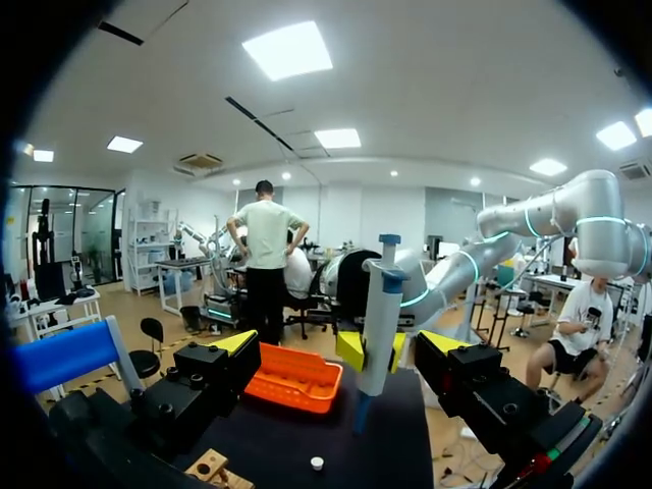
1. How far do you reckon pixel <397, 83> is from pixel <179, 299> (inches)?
The real-world distance between pixel <397, 83> and pixel <179, 299> is approximately 144.2 in.
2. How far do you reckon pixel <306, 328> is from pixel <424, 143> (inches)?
The real-world distance between pixel <306, 328> and pixel <424, 143> is approximately 123.7 in.
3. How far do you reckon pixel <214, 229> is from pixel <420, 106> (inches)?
The real-world distance between pixel <214, 229> and pixel <420, 106> is approximately 224.1 in.
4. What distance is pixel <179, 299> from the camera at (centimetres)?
In camera coordinates, pixel <179, 299> has a depth of 240.5 cm.
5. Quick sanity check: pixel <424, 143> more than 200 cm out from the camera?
yes
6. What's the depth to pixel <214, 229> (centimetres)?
The camera is separated from pixel <214, 229> by 539.5 cm.
